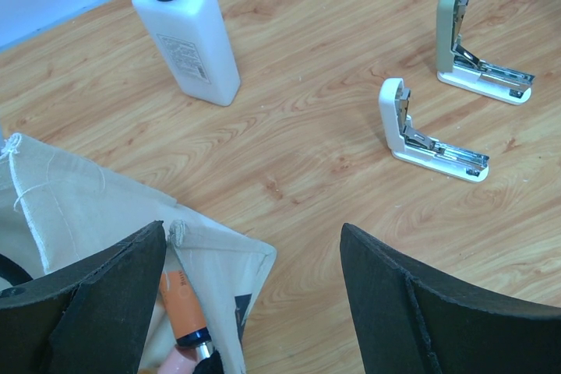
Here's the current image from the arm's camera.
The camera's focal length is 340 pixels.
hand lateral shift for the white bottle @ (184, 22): 0.068 meters to the left
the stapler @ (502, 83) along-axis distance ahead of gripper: 0.269 meters
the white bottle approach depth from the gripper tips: 0.245 meters
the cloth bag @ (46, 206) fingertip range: 0.121 meters
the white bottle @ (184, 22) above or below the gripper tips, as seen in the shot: above
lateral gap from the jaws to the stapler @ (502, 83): 0.296 meters to the right
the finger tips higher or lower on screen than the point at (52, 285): higher
